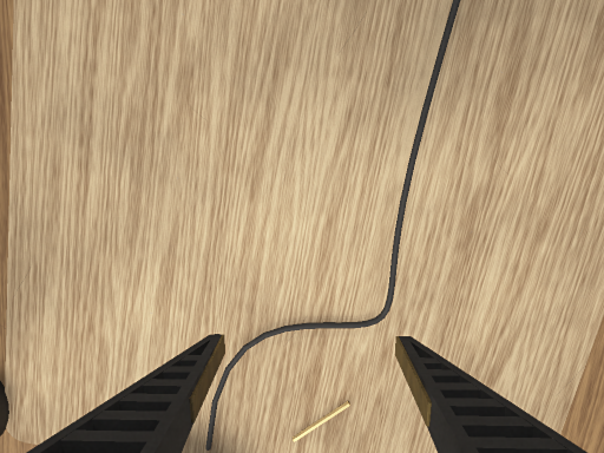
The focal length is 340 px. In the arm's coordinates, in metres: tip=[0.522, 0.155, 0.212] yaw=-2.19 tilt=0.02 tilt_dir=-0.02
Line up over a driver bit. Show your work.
Driver bit: at (321, 420)
Where the gripper would land: (311, 255)
Offset right in the picture ~ 0.009 m
Offset up in the picture ~ -0.130 m
Picture right, in the arm's axes = (cos(yaw), sin(yaw)) = (cos(-2.19), sin(-2.19)) = (-0.580, -0.814)
Picture up, in the arm's axes = (-sin(yaw), cos(yaw)) = (0.814, -0.580)
Move = offset right * picture right + offset up * picture up = 0.009 * (-0.580, -0.814) + (-0.130) * (0.814, -0.580) = (-0.111, 0.068) m
Goal = tip + move = (0.522, 0.155) + (-0.111, 0.068) = (0.411, 0.223) m
Distance to move = sqrt((-0.111)**2 + 0.068**2) = 0.130 m
Lined up to begin with (within 0.02 m)? 0.130 >= 0.02, so no
